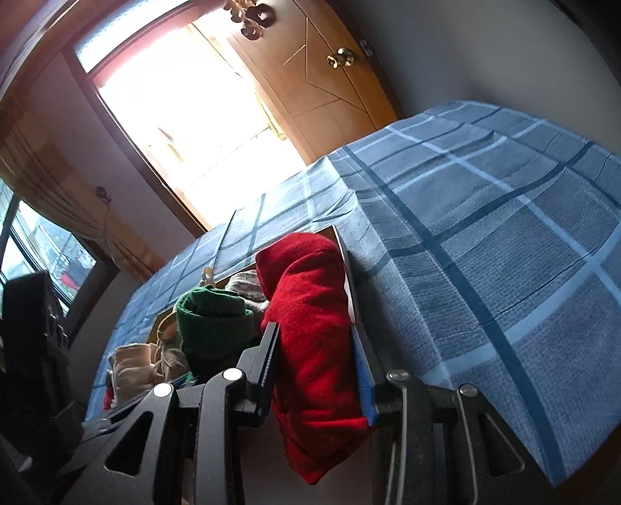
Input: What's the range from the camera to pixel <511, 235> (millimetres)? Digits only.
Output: 140
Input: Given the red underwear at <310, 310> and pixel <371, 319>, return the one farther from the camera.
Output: pixel <371, 319>
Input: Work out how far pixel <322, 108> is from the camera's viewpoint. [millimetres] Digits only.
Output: 811
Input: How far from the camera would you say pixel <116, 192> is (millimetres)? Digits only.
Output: 931
